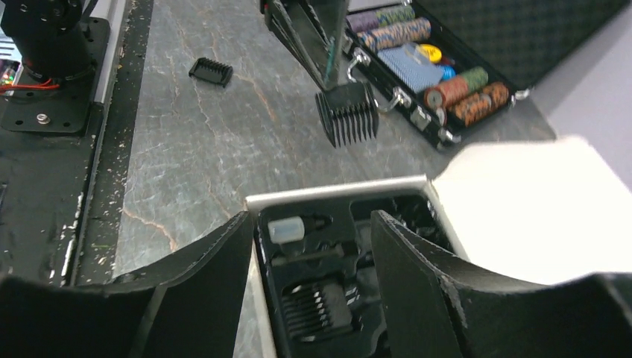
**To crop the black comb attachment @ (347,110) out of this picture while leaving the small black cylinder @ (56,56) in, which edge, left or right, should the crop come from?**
right

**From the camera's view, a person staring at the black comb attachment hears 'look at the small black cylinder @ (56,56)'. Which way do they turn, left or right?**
left

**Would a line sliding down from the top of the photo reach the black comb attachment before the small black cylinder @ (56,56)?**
no

